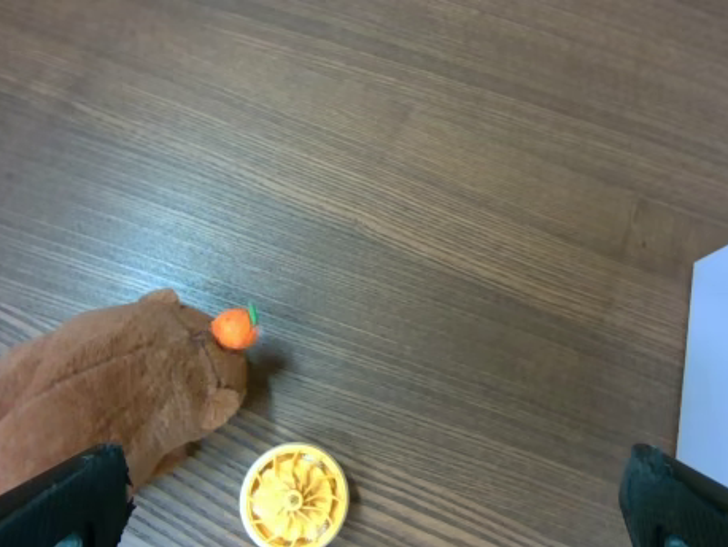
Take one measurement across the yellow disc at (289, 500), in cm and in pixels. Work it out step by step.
True size ≈ 5.0 cm
Opposite edges: (240, 500), (347, 500)
Apparent size = 347 - 240 = 107 px
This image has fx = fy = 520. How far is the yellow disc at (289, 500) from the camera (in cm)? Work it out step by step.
Distance from the camera = focal length * true size / apparent size = 520 * 5.0 / 107 = 24.3 cm
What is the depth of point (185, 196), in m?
0.31
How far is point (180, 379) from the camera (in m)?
0.22
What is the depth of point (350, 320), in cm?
29.8
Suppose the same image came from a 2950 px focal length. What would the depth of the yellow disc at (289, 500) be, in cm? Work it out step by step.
Distance from the camera = focal length * true size / apparent size = 2950 * 5.0 / 107 = 137.9 cm
